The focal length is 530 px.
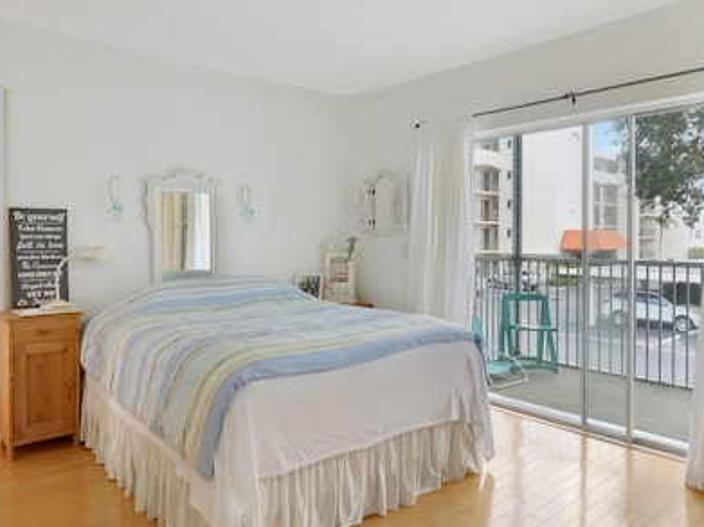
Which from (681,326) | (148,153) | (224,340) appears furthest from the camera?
(148,153)

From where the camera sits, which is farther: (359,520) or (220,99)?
(220,99)

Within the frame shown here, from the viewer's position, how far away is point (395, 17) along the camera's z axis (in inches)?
126

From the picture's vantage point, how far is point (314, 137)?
190 inches

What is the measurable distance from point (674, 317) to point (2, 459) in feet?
13.4

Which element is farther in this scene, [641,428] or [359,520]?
[641,428]

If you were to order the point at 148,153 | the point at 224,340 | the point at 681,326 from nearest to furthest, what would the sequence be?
the point at 224,340 → the point at 681,326 → the point at 148,153

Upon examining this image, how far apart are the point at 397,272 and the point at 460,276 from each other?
2.58ft

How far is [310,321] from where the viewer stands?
10.1 feet

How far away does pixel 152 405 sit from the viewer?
2.41 meters

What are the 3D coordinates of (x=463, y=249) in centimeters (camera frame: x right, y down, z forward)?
(85, -11, 397)

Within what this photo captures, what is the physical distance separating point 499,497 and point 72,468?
7.63 ft

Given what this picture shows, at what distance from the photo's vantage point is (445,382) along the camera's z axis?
271 centimetres

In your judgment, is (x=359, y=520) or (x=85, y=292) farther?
(x=85, y=292)

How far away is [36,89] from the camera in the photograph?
3.49m

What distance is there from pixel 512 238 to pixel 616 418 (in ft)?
4.74

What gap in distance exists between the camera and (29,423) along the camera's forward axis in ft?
10.6

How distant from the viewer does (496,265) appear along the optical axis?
165 inches

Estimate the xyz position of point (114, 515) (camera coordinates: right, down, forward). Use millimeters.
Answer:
(-1089, 1159, 2540)

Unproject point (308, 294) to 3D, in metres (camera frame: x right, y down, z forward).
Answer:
(-0.34, 0.24, 4.30)

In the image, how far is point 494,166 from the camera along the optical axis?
13.4 ft

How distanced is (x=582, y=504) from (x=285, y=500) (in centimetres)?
143

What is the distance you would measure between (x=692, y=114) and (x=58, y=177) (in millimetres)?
3949
